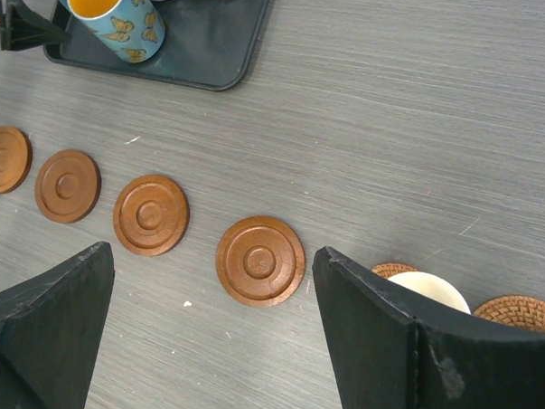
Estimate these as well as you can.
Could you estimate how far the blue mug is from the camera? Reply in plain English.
In this image, the depth of the blue mug is roughly 51.3 cm.
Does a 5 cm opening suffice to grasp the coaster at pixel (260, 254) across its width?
nope
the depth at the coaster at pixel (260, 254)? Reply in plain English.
In this image, the depth of the coaster at pixel (260, 254) is roughly 47.5 cm.
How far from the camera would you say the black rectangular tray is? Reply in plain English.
The black rectangular tray appears at a camera distance of 54.6 cm.
